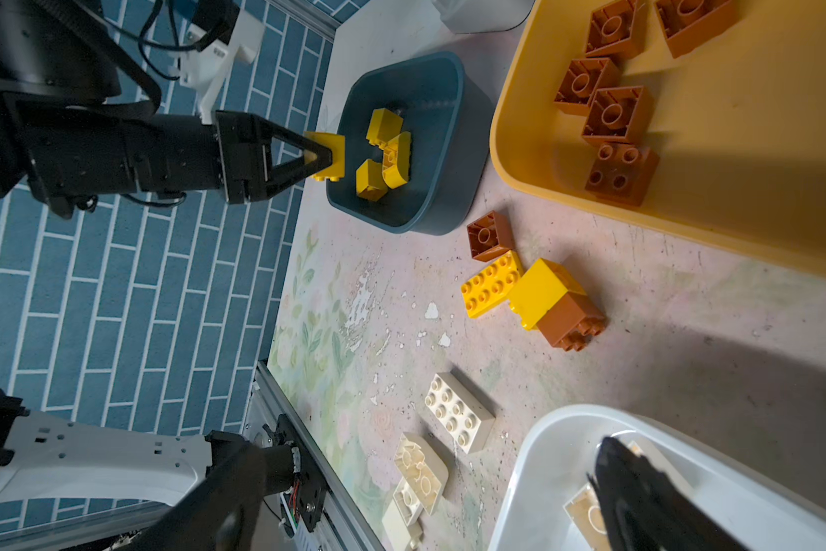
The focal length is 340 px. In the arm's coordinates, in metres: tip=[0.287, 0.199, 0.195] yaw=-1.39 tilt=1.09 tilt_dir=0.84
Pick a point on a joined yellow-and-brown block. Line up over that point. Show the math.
Joined yellow-and-brown block: pixel (552, 296)
Where the gripper would land: (600, 422)
Gap right in the image ~ -0.034 m
Gap up in the image ~ 0.069 m
Image right, in the arm's axes = (cos(yaw), sin(yaw)) = (cos(-1.39), sin(-1.39)) = (0.180, -0.984)
Image up, in the arm's axes = (-sin(yaw), cos(yaw)) = (0.984, 0.180)
Move = gap right * image right + gap up * image up = -0.034 * (0.180, -0.984) + 0.069 * (0.984, 0.180) = (0.062, 0.046) m
New position = tip + move = (0.287, 0.199) + (0.062, 0.046) = (0.349, 0.245) m
Distance to move = sqrt(0.062**2 + 0.046**2) = 0.077 m
Lined up before moving (within 0.02 m)? 0.077 >= 0.02, so no
